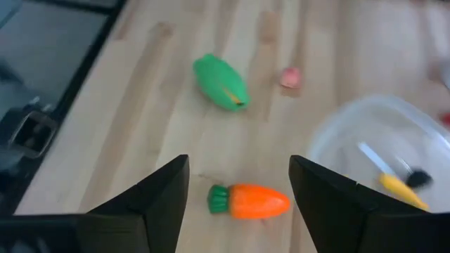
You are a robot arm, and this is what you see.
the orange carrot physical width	3.6 cm.
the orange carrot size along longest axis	9.0 cm.
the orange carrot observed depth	24.4 cm.
